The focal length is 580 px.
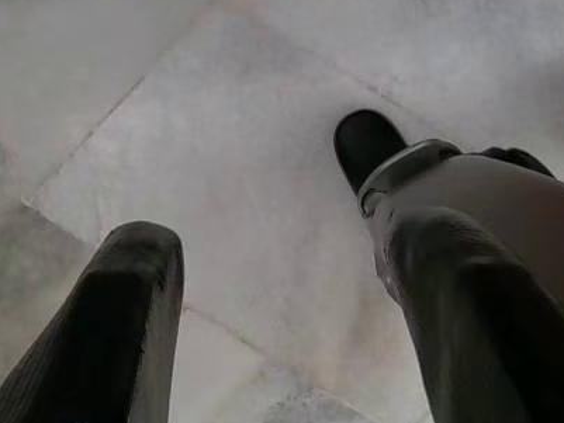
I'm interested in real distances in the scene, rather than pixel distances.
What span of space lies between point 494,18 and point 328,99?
0.188 meters

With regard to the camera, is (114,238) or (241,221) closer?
(114,238)

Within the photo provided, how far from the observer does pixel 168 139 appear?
0.641m

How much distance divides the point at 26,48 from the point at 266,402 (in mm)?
501

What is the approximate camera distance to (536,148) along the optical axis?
2.034 feet

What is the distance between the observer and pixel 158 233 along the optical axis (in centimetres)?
9.3

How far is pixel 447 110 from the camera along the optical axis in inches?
24.34

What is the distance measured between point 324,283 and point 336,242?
5.0 cm

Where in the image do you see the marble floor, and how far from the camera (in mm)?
[220, 82], 625 mm

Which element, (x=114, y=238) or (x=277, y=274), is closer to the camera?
(x=114, y=238)

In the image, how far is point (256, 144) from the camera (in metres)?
0.635

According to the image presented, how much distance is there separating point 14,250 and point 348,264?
40.2cm

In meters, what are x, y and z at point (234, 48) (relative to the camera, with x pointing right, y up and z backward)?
(-0.052, 0.176, -0.617)

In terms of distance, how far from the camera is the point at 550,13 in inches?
23.51

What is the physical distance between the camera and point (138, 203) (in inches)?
25.90

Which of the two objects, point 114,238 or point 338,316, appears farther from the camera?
point 338,316

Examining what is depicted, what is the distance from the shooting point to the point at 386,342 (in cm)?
66.2

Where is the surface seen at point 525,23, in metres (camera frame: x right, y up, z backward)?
(0.250, 0.194, -0.600)
